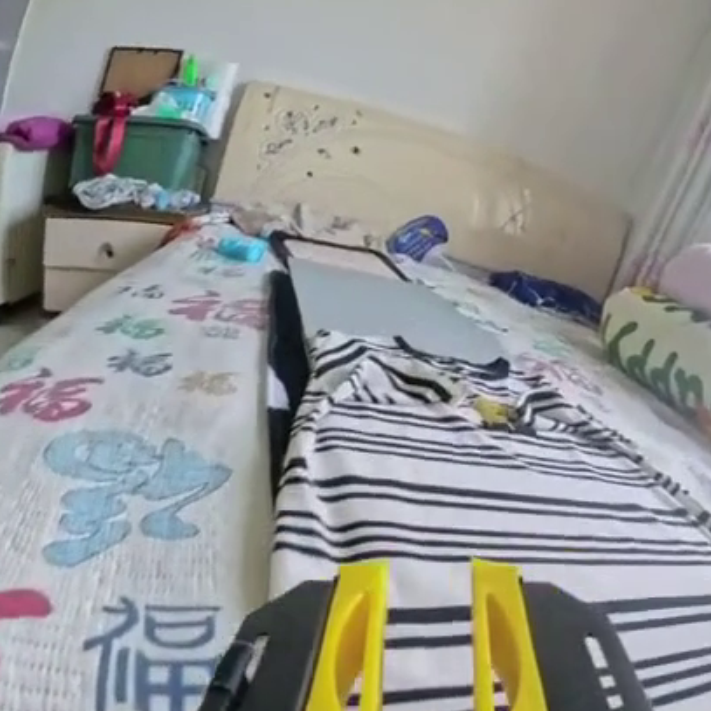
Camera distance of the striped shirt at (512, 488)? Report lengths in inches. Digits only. 24.3
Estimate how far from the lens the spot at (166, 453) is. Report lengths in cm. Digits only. 56.5
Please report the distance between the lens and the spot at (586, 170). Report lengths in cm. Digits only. 314.7
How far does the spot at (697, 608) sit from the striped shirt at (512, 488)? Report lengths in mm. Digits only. 297
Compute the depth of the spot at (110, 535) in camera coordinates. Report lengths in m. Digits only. 0.417
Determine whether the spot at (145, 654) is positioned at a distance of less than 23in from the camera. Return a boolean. True
